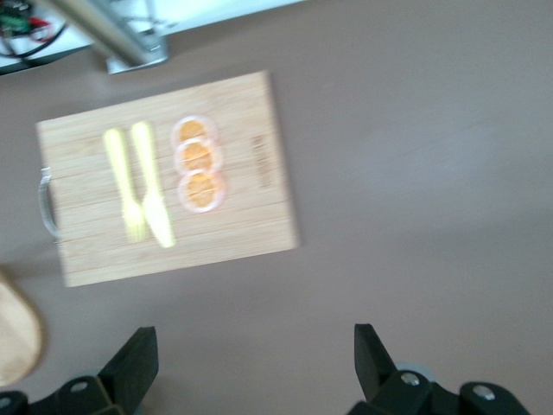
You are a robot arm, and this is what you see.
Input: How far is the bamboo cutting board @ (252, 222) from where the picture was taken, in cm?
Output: 44.2 centimetres
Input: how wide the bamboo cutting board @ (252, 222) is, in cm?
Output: 32.4 centimetres
